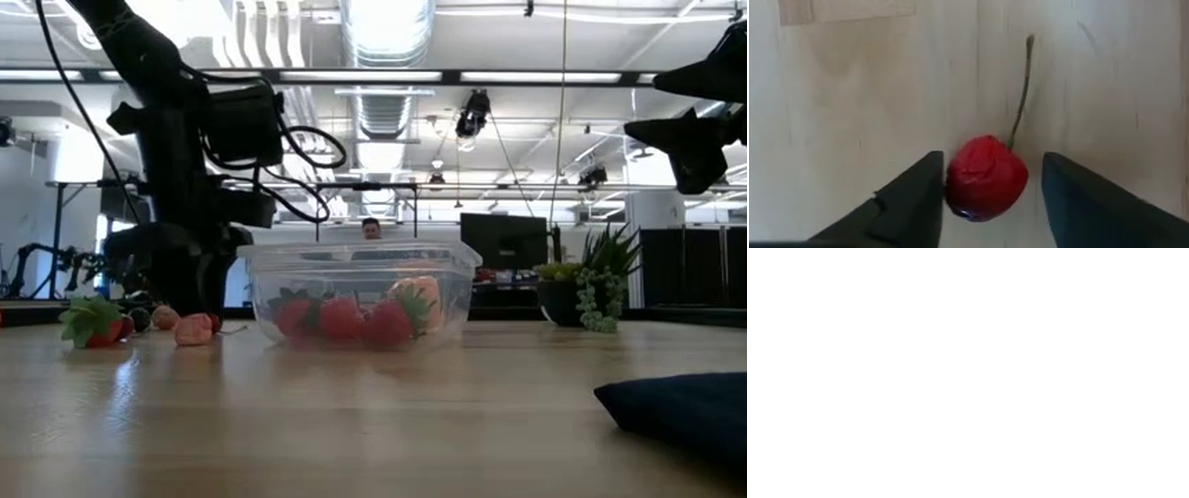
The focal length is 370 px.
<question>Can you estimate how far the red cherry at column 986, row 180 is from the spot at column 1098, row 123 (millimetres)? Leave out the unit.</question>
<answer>39</answer>
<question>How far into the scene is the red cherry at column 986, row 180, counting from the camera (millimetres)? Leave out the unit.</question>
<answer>101</answer>
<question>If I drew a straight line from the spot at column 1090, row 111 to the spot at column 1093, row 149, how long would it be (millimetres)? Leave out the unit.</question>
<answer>11</answer>
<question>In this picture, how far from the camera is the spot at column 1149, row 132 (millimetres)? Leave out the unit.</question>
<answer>110</answer>
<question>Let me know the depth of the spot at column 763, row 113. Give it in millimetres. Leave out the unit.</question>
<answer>115</answer>
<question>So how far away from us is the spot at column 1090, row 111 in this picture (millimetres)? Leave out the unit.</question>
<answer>110</answer>
